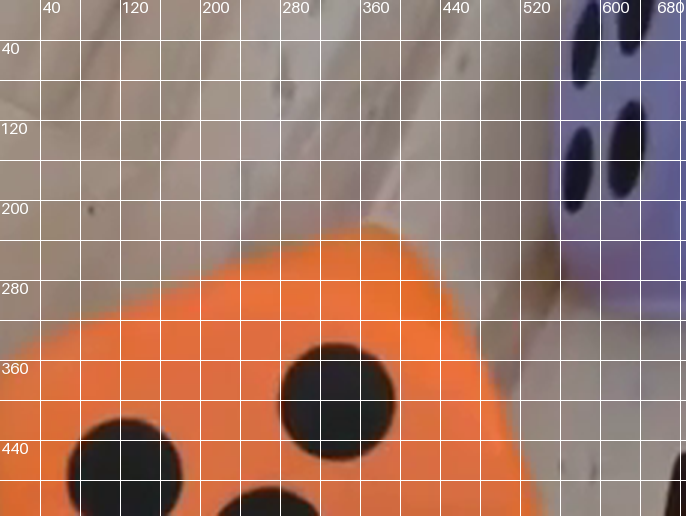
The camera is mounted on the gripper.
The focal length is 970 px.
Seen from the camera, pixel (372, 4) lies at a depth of 22.9 centimetres.
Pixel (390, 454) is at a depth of 14.1 centimetres.
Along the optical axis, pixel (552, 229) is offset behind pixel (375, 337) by 8.7 centimetres.
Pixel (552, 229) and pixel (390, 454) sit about 10.3 centimetres from each other.
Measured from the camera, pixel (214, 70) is 22.4 centimetres away.
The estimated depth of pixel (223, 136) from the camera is 22.2 centimetres.
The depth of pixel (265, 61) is 22.5 centimetres.
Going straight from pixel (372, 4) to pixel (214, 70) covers 3.9 centimetres.
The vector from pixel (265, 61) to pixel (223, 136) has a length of 2.0 centimetres.
